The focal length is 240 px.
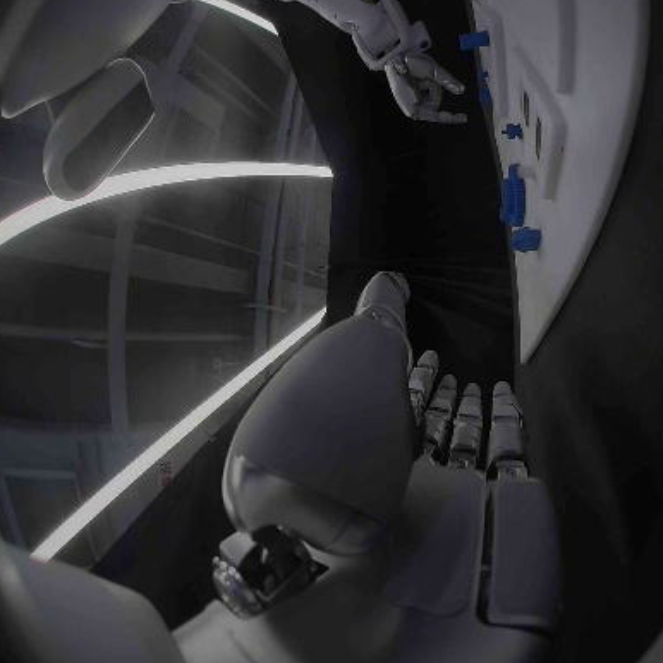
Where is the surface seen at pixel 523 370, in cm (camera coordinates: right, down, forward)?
(20.9, 3.9, 20.4)

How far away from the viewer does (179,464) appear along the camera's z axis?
160.5 centimetres

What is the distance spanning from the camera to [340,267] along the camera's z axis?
1.385 m

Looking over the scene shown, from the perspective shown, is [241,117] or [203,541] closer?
[203,541]

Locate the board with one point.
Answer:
(591, 86)

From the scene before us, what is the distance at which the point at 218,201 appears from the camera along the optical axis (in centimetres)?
188.1

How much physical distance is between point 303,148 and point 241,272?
4.561 feet

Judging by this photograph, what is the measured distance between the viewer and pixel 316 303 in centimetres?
263.0

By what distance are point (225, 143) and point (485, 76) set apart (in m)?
2.432

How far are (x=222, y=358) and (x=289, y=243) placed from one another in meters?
1.103

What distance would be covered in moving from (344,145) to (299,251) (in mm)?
1227

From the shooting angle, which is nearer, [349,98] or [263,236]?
[349,98]

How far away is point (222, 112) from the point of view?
1794 millimetres

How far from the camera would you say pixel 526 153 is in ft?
0.426

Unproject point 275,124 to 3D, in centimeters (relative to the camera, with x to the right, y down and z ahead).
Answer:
(-71.7, -192.0, 232.5)

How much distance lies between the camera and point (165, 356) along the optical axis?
5.320 ft

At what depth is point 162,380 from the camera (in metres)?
1.608
